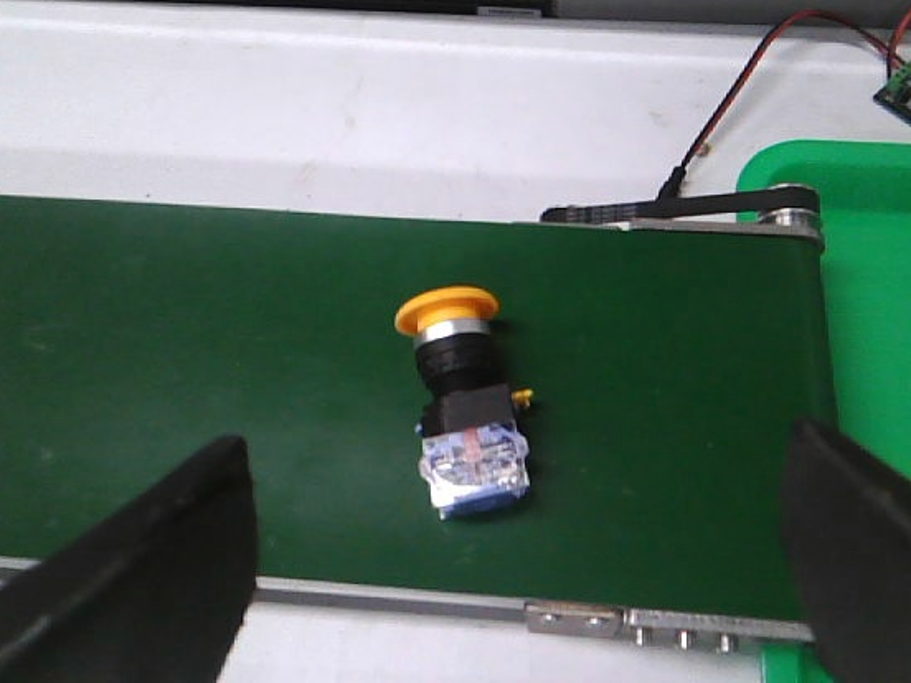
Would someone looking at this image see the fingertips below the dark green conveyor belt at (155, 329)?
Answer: Yes.
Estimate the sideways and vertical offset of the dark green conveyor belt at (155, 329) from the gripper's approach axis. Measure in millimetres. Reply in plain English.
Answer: Go 144 millimeters left and 64 millimeters down.
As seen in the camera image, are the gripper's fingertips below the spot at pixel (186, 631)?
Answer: No.
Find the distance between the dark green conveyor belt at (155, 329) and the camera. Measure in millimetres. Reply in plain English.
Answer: 321 millimeters from the camera.
